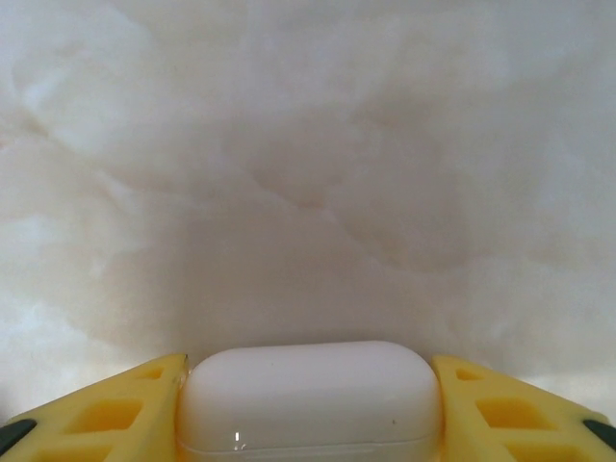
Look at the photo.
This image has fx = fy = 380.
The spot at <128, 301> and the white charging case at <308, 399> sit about 5.5 centimeters from each other.
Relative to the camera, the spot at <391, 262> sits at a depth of 9.3 centimeters.
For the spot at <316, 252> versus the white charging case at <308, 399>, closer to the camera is the white charging case at <308, 399>.
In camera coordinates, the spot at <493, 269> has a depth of 9.2 centimeters.
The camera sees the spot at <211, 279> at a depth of 9.5 centimeters.
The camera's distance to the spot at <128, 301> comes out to 9.7 centimeters.
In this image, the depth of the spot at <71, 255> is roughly 9.5 centimeters.
